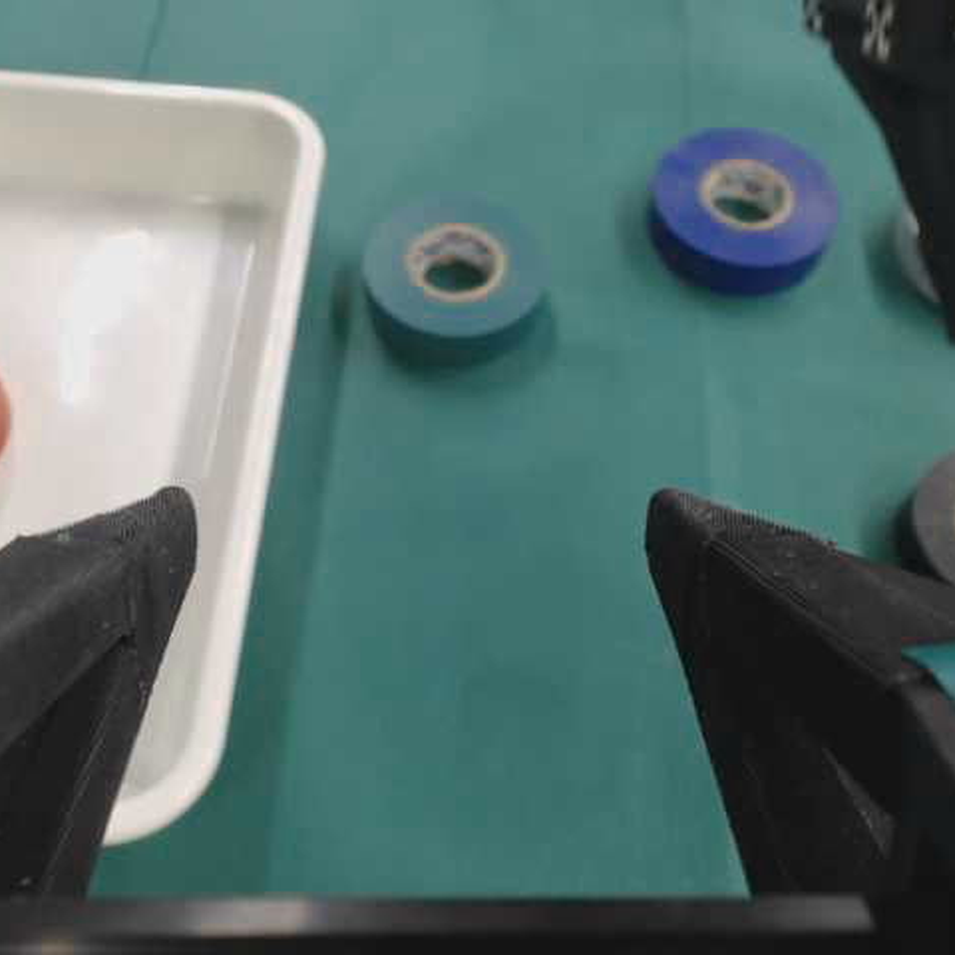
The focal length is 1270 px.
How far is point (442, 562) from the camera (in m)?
0.442
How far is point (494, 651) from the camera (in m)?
0.425
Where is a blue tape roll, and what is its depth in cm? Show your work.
Position in the image: (745, 213)
Opposite edges: (651, 211), (836, 211)
Span in pixels = 836 − 651 = 185 px
Actual span ≈ 7.4 cm
Depth = focal length × actual span ÷ span in pixels = 1270 × 7.4 ÷ 185 = 50.8 cm
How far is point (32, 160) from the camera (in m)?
0.521
